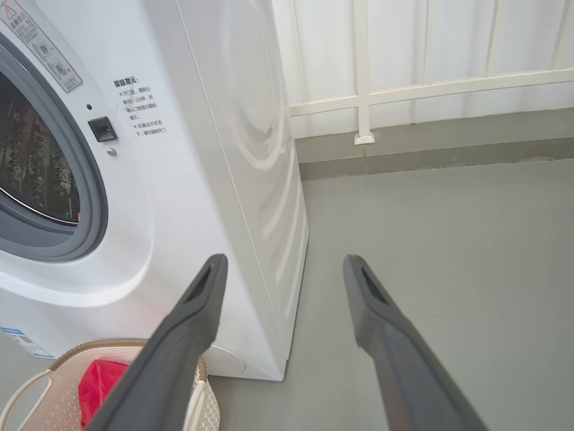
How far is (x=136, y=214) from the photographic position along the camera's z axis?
0.343m

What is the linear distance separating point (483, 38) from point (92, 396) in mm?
1485

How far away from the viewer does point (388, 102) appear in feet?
3.739

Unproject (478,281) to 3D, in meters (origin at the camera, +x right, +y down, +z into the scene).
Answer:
(0.416, 0.145, 0.636)

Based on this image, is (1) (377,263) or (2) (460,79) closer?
(1) (377,263)

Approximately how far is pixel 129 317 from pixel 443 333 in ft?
1.852

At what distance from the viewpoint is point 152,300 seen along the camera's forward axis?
1.335ft

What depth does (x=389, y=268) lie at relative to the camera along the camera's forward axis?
720 millimetres

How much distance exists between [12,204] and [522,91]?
157.4cm

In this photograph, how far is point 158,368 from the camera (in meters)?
0.062

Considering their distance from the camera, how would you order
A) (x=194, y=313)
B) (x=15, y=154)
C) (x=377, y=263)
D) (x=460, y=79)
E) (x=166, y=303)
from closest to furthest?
1. (x=194, y=313)
2. (x=166, y=303)
3. (x=15, y=154)
4. (x=377, y=263)
5. (x=460, y=79)

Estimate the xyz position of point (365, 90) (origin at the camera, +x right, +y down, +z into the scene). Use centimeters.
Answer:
(28.4, -45.2, 111.9)

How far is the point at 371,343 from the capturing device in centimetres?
7.8

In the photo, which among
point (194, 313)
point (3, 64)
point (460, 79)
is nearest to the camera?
point (194, 313)

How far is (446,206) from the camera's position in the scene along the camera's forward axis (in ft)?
2.903

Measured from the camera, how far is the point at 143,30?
21.9 centimetres

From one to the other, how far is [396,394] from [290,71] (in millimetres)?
1251

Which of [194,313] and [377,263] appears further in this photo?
[377,263]

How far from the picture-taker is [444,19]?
1.038 meters

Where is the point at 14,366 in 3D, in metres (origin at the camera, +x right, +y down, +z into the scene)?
(-0.684, 0.376, 0.659)

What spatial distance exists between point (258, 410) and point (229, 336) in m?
0.173

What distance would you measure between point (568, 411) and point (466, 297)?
9.48 inches

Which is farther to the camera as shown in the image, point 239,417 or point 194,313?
point 239,417
